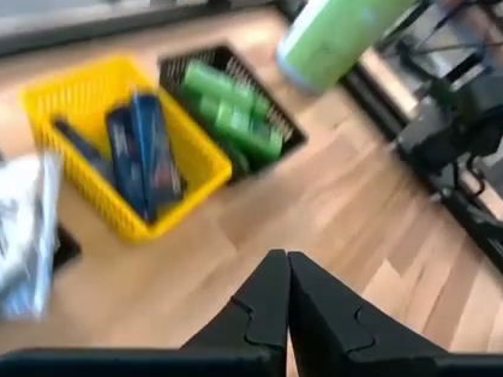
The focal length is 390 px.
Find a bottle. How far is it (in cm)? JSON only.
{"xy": [210, 83], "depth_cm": 40.9}
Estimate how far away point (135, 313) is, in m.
0.32
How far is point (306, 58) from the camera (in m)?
0.55
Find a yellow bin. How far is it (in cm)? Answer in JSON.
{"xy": [84, 91], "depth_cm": 33.9}
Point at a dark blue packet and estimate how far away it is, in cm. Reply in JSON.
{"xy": [162, 179], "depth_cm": 35.3}
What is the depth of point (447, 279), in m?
0.55
